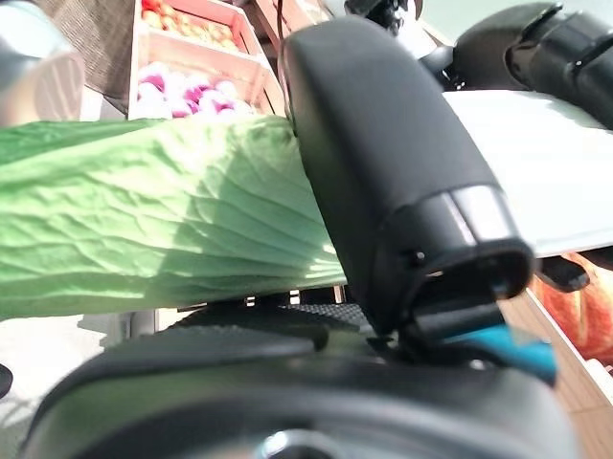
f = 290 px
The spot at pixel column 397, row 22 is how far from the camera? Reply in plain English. Depth: 0.200 meters.
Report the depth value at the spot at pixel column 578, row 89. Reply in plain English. That's 0.119 meters.
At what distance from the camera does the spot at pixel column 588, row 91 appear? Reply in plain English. 0.116 meters, roughly.
